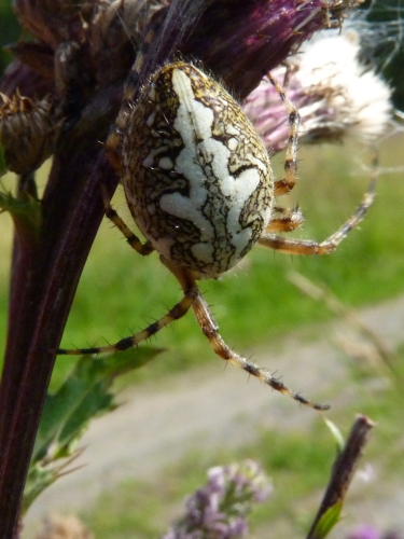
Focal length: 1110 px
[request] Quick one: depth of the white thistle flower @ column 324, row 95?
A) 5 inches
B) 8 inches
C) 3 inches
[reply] C
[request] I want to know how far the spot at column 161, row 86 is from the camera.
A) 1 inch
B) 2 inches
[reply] B
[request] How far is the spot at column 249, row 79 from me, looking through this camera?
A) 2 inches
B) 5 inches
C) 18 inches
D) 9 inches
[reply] A
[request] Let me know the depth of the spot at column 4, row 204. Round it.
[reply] 2 inches
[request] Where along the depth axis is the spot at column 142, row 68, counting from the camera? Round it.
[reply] 2 inches
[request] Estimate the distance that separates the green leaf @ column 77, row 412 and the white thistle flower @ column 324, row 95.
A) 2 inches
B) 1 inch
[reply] B
